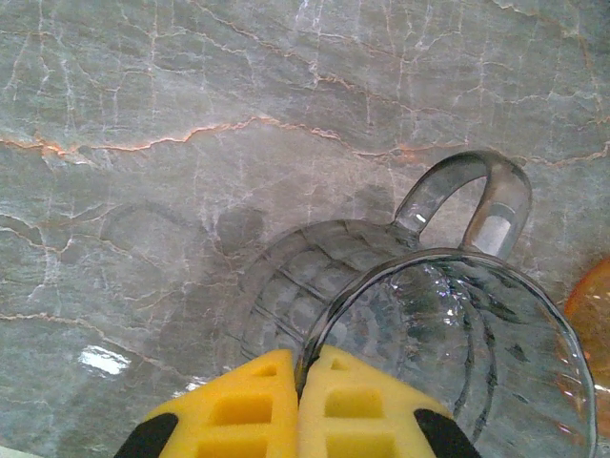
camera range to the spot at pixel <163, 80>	167 millimetres
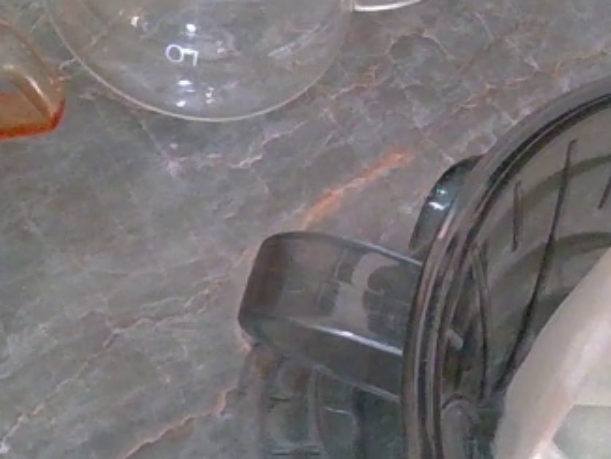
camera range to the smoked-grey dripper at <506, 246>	109 millimetres
